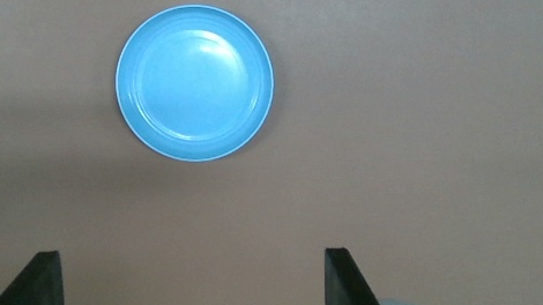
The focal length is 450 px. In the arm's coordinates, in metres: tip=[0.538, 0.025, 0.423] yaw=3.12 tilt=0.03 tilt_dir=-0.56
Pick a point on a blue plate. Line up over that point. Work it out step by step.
Blue plate: at (194, 82)
Going straight down, the gripper lands at: (222, 107)
Gap right in the image ≈ -0.035 m
Gap up in the image ≈ 0.032 m
Image right, in the arm's axes = (cos(yaw), sin(yaw)) = (cos(3.12), sin(3.12)) = (-1.000, 0.022)
Image up, in the arm's axes = (-sin(yaw), cos(yaw)) = (-0.022, -1.000)
Move = gap right · image right + gap up · image up = -0.035 · (-1.000, 0.022) + 0.032 · (-0.022, -1.000) = (0.034, -0.033) m
Goal = tip + move = (0.538, 0.025) + (0.034, -0.033) = (0.572, -0.008) m
Length of the move = √(0.034² + (-0.033)²) = 0.047 m
Lined up to begin with (within 0.02 m)? 0.047 ≥ 0.02, so no
